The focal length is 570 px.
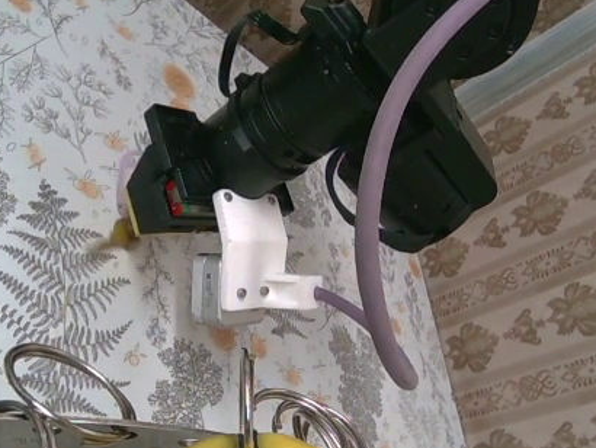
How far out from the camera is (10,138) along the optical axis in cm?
35.9

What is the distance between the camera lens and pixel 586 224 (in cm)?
73.1

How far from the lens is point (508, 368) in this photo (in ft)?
2.347

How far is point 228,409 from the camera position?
1.313 ft

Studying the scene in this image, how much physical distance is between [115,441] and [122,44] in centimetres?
44.9

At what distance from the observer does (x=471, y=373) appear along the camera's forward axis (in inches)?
29.24

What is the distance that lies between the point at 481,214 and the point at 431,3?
630 millimetres

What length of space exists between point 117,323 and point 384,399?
1.034 feet

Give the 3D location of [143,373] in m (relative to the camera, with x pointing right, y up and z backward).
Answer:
(-0.100, -0.097, -0.356)

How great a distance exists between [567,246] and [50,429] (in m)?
0.728

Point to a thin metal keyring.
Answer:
(247, 393)

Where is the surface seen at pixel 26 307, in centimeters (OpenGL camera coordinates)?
(-15.7, -4.8, -31.2)

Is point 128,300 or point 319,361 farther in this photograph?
point 319,361

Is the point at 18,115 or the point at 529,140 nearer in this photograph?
the point at 18,115

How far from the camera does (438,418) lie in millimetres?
642

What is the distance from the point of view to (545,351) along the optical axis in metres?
0.697

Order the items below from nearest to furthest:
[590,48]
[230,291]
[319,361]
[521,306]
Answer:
[230,291], [319,361], [521,306], [590,48]

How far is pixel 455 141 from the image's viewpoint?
293 millimetres
